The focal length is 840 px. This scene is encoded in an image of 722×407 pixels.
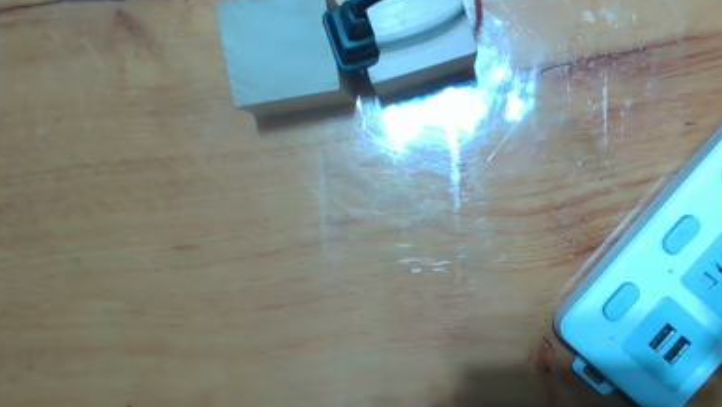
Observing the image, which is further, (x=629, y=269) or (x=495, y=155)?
(x=495, y=155)

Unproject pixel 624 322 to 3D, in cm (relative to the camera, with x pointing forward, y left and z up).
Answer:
(38.6, -12.4, -5.6)

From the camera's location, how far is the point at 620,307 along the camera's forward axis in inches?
15.13

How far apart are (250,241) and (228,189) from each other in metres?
0.03

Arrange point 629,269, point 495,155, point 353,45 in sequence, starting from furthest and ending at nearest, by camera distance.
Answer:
point 495,155 > point 629,269 > point 353,45

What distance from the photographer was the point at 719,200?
0.38 m

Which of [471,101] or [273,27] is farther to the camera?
[471,101]

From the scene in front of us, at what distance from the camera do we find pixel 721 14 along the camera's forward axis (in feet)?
1.35

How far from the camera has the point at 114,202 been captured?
445 mm

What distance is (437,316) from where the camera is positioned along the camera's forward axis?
1.403ft

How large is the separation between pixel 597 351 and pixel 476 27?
0.17 meters

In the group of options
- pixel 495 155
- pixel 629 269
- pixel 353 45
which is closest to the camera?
pixel 353 45

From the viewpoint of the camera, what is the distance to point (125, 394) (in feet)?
1.46

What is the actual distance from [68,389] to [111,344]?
3.2cm

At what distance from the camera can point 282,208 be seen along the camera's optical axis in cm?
43.6

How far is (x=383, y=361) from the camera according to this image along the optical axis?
0.43m

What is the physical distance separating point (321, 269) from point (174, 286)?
75 mm

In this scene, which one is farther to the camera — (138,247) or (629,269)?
(138,247)

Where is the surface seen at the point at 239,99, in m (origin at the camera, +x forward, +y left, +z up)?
(0.386, 0.054, 0.046)

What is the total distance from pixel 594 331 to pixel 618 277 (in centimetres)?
2.8

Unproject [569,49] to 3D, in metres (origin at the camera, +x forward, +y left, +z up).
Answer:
(0.421, -0.106, 0.078)

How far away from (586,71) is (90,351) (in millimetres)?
290

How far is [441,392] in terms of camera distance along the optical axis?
427 millimetres
